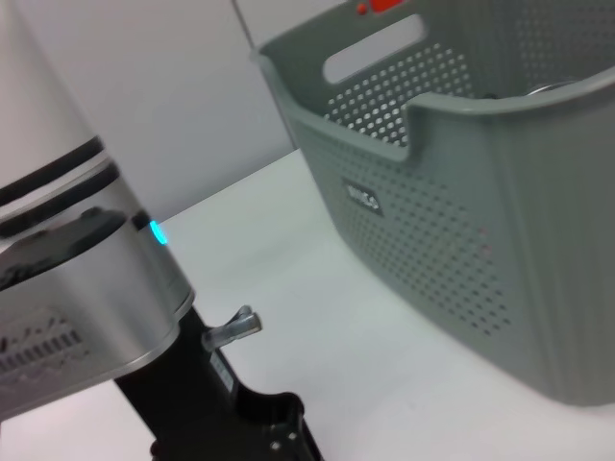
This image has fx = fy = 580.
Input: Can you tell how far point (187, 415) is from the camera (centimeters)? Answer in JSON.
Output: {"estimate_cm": 27.2}
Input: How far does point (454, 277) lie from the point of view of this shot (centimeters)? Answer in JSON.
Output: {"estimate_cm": 33.6}
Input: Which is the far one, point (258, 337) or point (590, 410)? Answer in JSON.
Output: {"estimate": "point (258, 337)"}
